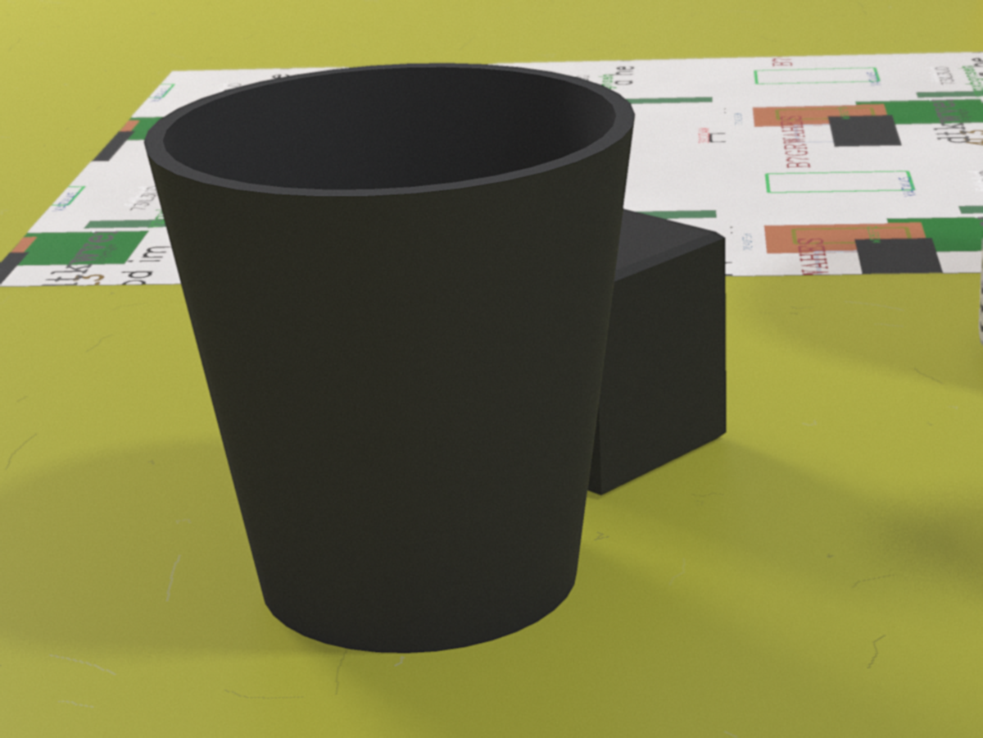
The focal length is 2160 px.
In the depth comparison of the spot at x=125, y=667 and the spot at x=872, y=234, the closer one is the spot at x=125, y=667.
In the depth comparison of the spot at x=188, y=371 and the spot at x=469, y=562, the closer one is the spot at x=469, y=562.
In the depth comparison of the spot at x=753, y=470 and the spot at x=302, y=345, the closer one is the spot at x=302, y=345.
